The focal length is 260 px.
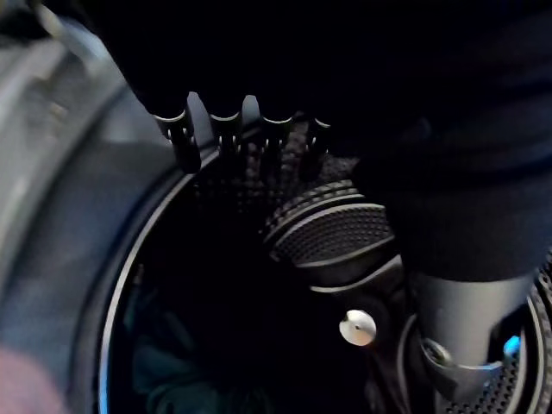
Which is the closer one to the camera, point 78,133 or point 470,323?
point 470,323

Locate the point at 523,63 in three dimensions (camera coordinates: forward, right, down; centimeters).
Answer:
(4.4, 4.1, -2.6)

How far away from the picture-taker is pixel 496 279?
0.080 meters

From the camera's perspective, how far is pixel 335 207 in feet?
1.731

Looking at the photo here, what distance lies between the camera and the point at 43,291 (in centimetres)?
14.8

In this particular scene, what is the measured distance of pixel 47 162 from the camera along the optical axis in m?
0.148

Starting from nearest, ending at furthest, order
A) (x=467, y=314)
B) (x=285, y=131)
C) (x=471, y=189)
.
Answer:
(x=471, y=189) < (x=467, y=314) < (x=285, y=131)

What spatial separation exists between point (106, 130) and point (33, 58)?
0.193ft

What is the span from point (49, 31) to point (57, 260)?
12.7 centimetres

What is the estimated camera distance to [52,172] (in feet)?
0.485

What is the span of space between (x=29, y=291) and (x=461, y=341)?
217 millimetres

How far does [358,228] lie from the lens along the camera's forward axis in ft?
1.762

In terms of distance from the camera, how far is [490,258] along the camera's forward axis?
7.6cm

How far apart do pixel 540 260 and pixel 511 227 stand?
1.6 cm

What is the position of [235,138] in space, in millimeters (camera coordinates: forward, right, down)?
(147, -26, -43)

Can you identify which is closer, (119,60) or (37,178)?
(119,60)

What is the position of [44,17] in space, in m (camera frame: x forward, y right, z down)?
(0.135, -0.126, -0.104)

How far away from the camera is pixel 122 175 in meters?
0.159

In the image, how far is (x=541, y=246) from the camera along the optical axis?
6.8 cm

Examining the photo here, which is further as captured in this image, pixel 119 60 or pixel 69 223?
pixel 69 223

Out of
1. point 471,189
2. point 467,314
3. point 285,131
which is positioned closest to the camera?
point 471,189

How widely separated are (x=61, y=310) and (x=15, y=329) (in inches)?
0.82
